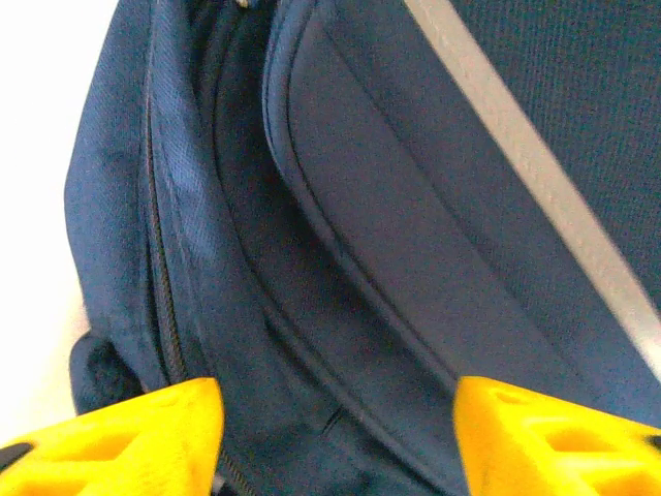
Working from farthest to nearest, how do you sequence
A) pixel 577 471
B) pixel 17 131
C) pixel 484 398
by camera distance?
pixel 17 131 → pixel 484 398 → pixel 577 471

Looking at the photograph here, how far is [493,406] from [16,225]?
0.495 feet

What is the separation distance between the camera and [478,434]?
0.08 metres

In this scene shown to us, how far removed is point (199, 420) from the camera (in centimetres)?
8.1

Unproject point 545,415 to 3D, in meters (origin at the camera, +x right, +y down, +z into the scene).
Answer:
(0.038, 0.030, 0.071)

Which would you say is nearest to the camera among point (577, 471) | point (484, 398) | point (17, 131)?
point (577, 471)

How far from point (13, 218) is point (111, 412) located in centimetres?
9.6

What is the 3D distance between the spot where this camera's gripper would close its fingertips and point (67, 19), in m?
0.15

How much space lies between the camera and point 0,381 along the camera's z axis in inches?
5.36

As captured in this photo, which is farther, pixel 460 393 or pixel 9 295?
pixel 9 295

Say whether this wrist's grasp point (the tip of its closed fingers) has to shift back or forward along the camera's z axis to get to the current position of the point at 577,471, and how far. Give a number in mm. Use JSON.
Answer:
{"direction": "back", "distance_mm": 37}

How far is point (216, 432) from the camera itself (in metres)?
0.09

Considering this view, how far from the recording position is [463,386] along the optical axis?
8.9cm

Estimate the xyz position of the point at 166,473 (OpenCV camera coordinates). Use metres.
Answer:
(-0.027, 0.037, 0.066)

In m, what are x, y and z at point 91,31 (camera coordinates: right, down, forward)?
(-0.081, -0.072, 0.136)

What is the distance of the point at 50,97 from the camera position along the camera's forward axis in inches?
5.23

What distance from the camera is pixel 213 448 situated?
8.9 cm

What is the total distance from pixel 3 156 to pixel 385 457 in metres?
0.17

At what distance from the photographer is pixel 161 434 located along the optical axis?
0.07 meters

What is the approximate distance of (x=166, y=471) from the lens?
0.217 ft

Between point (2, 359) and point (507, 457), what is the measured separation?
0.16 metres

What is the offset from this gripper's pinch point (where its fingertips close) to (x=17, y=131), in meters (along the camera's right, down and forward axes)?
(-0.104, -0.072, 0.037)

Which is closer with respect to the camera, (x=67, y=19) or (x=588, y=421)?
(x=588, y=421)

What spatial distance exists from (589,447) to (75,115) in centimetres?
16.7

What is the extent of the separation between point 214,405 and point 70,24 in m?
0.13

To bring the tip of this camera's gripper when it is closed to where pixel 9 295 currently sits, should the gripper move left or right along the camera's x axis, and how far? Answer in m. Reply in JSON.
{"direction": "left", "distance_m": 0.109}

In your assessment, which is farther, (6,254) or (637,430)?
(6,254)
